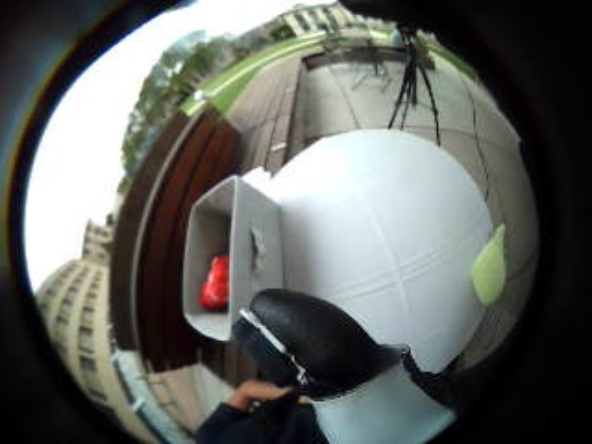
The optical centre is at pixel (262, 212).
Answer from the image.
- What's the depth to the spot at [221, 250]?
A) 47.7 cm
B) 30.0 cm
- A
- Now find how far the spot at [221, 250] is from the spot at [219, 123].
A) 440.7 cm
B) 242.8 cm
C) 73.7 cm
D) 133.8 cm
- D
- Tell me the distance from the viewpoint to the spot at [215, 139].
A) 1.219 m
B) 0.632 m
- A
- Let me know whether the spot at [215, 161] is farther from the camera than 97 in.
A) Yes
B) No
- B
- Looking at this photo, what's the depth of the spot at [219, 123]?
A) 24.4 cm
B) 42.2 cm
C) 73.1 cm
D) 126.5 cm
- D
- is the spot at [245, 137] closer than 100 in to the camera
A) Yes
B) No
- A
